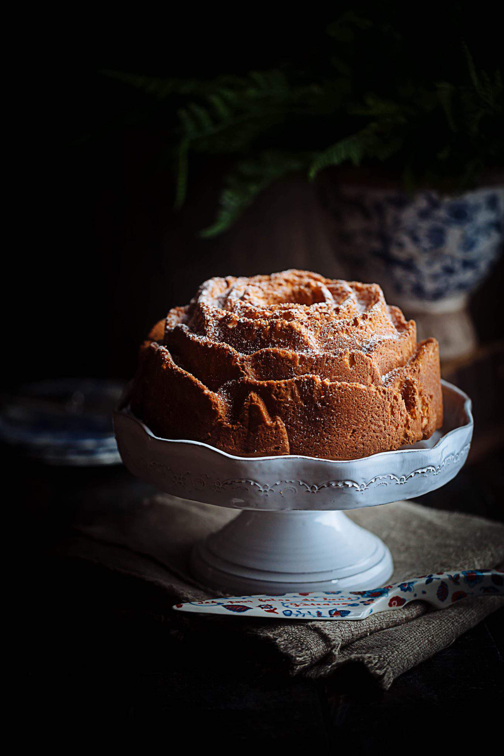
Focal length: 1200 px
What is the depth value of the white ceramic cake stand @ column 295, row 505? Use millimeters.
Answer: 882 millimeters
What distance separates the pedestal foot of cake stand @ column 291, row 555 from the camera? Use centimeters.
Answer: 95.8 centimeters
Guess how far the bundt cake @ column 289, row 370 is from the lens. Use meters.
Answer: 0.903 meters
